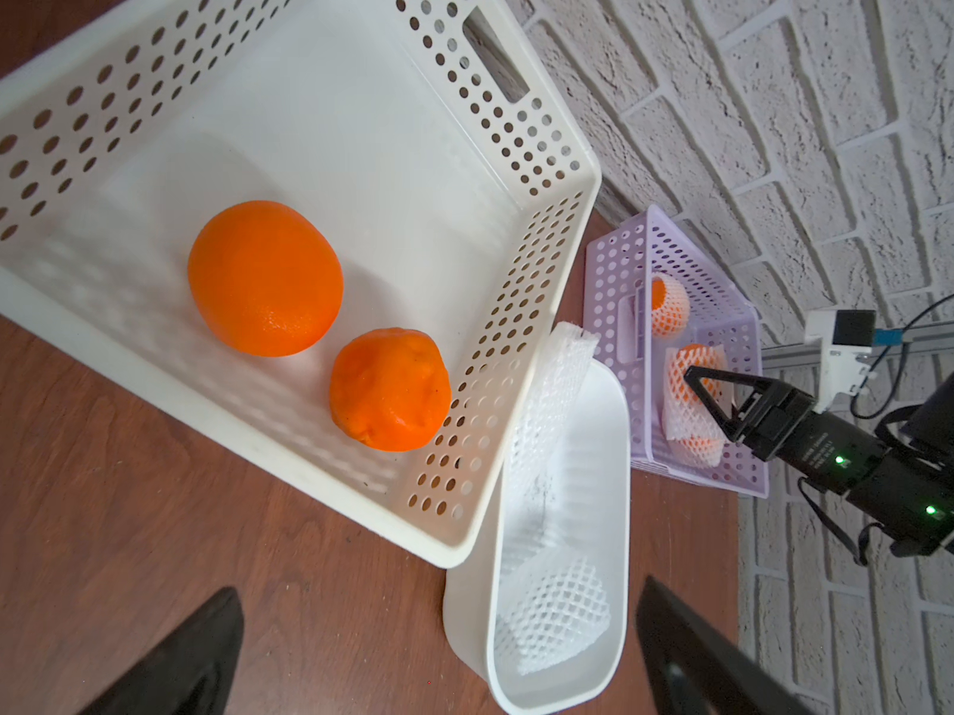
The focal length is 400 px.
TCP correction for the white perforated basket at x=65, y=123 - Left by 0.152 m and up by 0.098 m
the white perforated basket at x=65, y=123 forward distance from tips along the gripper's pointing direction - 0.124 m
